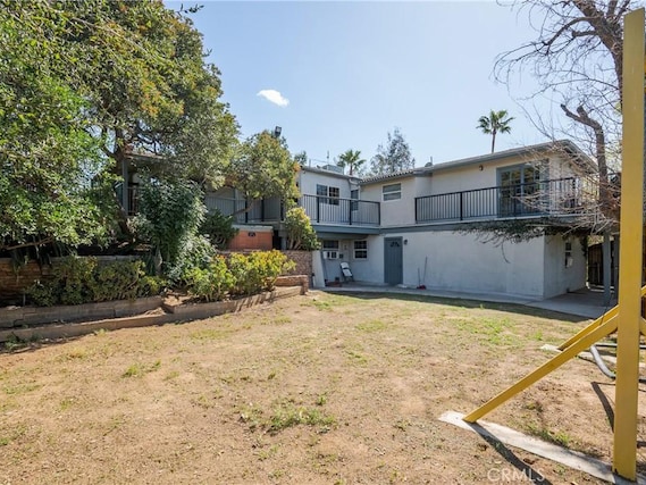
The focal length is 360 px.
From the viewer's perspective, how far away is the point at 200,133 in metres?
10.1

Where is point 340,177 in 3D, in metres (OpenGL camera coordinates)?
(0.84, 3.15, -17.31)

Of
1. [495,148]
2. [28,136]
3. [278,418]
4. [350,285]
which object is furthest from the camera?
[495,148]

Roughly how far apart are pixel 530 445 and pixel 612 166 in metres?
5.56

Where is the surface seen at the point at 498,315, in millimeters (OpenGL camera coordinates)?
(4277, -1765, -8504)

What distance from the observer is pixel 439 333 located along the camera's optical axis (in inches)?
261

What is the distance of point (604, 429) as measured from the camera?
308 centimetres

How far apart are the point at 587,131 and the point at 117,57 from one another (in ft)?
23.9

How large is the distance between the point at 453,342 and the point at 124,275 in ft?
21.7

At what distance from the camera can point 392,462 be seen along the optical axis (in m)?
2.66

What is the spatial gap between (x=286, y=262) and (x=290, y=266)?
0.72 metres

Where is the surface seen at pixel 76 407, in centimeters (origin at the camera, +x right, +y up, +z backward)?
(-250, -167, -370)

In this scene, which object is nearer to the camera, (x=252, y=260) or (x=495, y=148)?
(x=252, y=260)

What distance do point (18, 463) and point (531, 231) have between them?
42.3 ft

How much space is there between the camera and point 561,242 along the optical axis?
12.8m

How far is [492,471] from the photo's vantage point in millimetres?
2516

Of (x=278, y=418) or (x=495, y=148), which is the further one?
(x=495, y=148)

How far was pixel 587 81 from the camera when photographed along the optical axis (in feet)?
17.0

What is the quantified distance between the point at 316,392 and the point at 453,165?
12753 mm

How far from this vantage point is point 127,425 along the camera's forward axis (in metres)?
3.30

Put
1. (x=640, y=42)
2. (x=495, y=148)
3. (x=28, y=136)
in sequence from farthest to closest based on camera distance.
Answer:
(x=495, y=148), (x=28, y=136), (x=640, y=42)

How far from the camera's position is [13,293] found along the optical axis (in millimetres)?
7169
